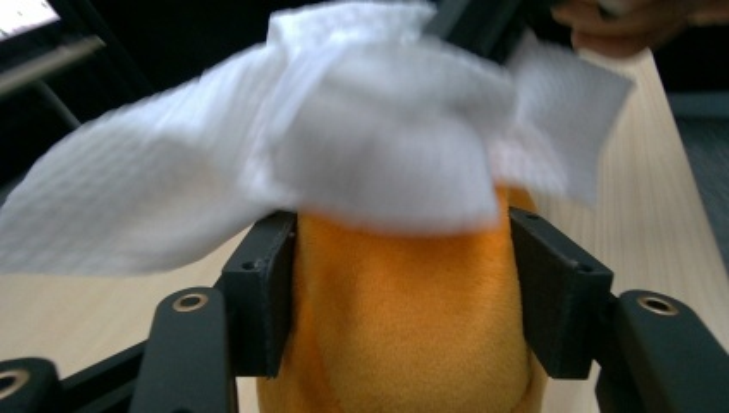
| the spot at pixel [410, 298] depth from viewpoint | 3.2 inches |
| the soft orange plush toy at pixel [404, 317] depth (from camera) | 3.1 inches |
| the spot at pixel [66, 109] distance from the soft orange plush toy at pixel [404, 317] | 79.8 inches |
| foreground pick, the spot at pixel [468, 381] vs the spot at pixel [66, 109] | The spot at pixel [468, 381] |
